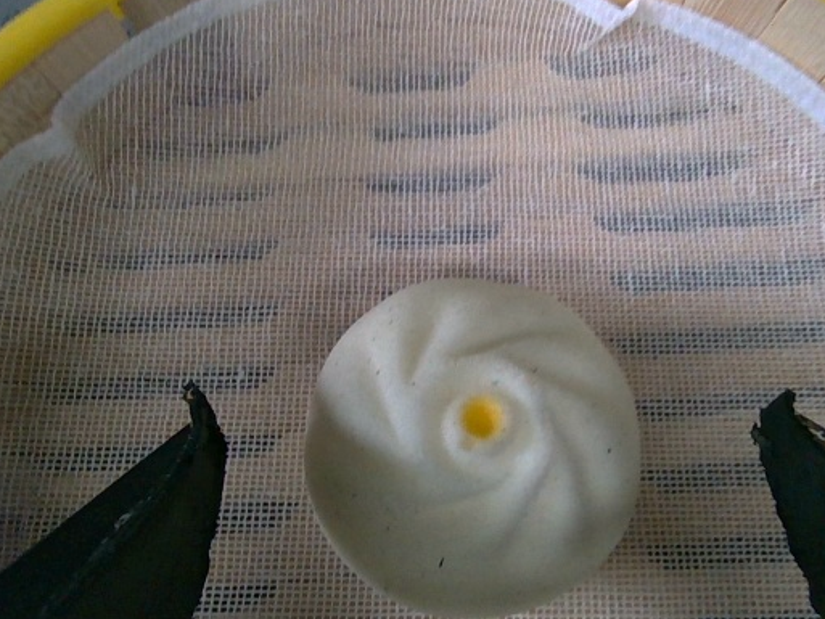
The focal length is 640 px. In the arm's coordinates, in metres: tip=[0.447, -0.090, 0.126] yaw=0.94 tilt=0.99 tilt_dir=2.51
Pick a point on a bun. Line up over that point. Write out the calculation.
Bun: at (472, 441)
Where the gripper would land: (492, 412)
Offset right in the picture ≈ -0.004 m
Offset up in the picture ≈ -0.008 m
Picture right, in the arm's axes = (cos(yaw), sin(yaw)) = (cos(0.94), sin(0.94)) = (0.590, 0.808)
Picture up, in the arm's axes = (-sin(yaw), cos(yaw)) = (-0.808, 0.590)
Move = offset right * picture right + offset up * picture up = -0.004 * (0.590, 0.808) + (-0.008) * (-0.808, 0.590) = (0.004, -0.008) m
New position = tip + move = (0.447, -0.090) + (0.004, -0.008) = (0.451, -0.098) m
Length of the move = sqrt(0.004^2 + (-0.008)^2) = 0.009 m
Lined up before moving (within 0.02 m)? 0.009 < 0.02, so yes
